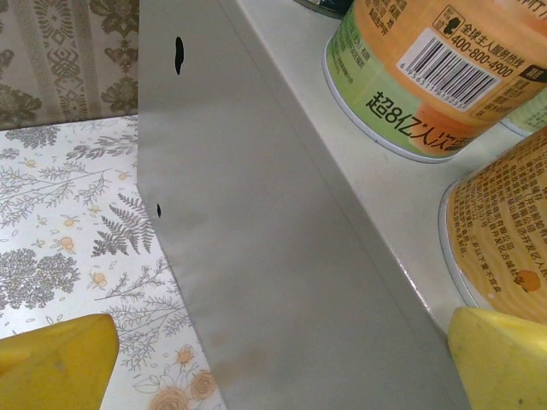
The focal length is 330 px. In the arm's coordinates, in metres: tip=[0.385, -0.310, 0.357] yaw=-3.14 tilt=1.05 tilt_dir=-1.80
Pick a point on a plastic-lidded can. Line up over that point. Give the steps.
Plastic-lidded can: at (424, 73)
Spot straight below the gripper: (170, 389)
Error right in the image ≈ 0.029 m
Error up in the image ≈ 0.066 m
Image right, in the arm's axes = (cos(yaw), sin(yaw)) = (cos(-3.14), sin(-3.14)) = (-1.000, -0.002)
Image up, in the arm's axes = (-sin(yaw), cos(yaw)) = (0.002, -1.000)
Move = error right · image right + error up · image up = 0.029 · (-1.000, -0.002) + 0.066 · (0.002, -1.000) = (-0.029, -0.066) m
Goal = tip + move = (0.385, -0.310) + (-0.029, -0.066) = (0.356, -0.376) m
Length of the move = √((-0.029)² + (-0.066)²) = 0.072 m
Lined up before the move (within 0.02 m)? 0.072 ≥ 0.02, so no
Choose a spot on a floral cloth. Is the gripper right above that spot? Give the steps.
Floral cloth: at (80, 254)
Spot straight below the gripper: (170, 389)
Error right in the image ≈ -0.125 m
Error up in the image ≈ 0.139 m
Image right, in the arm's axes = (cos(yaw), sin(yaw)) = (cos(-3.14), sin(-3.14)) = (-1.000, -0.002)
Image up, in the arm's axes = (-sin(yaw), cos(yaw)) = (0.002, -1.000)
Move = error right · image right + error up · image up = -0.125 · (-1.000, -0.002) + 0.139 · (0.002, -1.000) = (0.125, -0.139) m
Goal = tip + move = (0.385, -0.310) + (0.125, -0.139) = (0.510, -0.449) m
Length of the move = √(0.125² + (-0.139)²) = 0.187 m
Lined up (within 0.02 m)? 0.187 ≥ 0.02, so no
